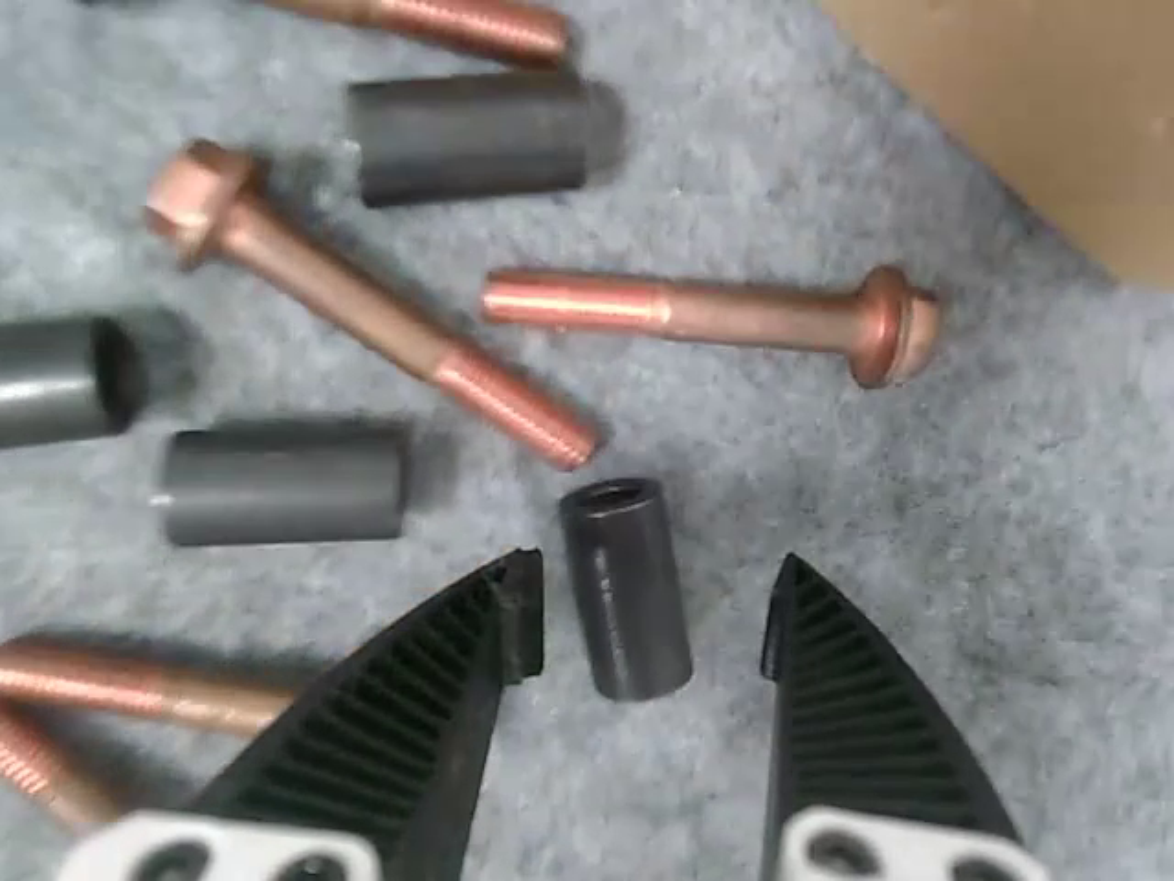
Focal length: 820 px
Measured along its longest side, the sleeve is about 4 centimeters.
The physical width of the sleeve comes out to 2 centimeters.
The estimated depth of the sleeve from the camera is 13 centimeters.
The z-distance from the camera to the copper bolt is 14 centimeters.
